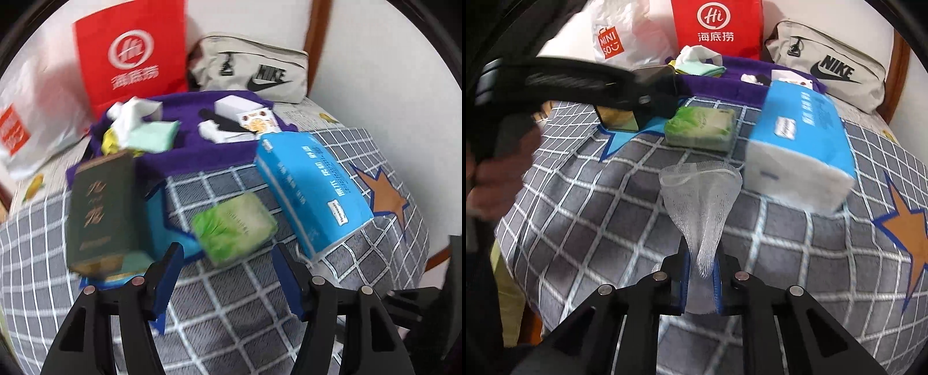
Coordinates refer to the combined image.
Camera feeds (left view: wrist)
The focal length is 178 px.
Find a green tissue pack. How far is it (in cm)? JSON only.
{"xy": [233, 227], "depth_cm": 16.9}
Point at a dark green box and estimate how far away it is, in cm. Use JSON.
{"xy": [101, 207], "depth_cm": 12.3}
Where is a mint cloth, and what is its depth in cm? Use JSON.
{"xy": [153, 138], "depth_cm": 20.8}
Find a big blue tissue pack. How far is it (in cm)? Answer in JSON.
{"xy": [312, 193], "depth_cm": 16.2}
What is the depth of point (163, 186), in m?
0.21
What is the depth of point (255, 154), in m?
0.24
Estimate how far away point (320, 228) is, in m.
0.15
